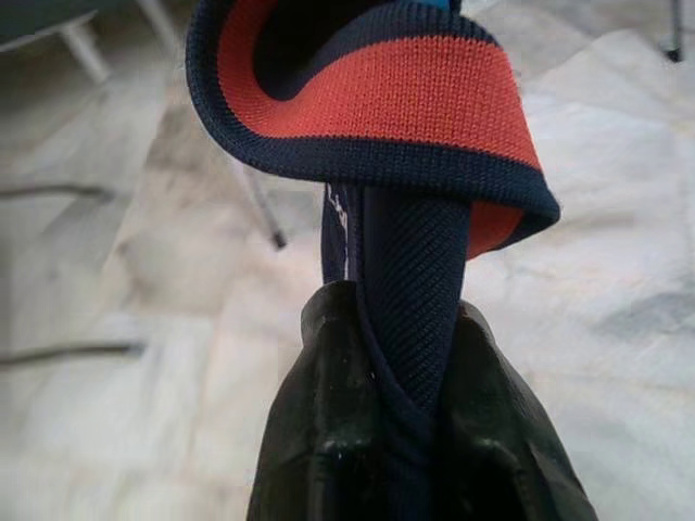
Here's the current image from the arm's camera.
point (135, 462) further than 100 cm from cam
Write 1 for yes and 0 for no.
0
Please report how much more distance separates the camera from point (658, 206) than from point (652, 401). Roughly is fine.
19 cm
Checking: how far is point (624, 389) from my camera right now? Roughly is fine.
72 cm
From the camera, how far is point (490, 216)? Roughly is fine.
7 cm
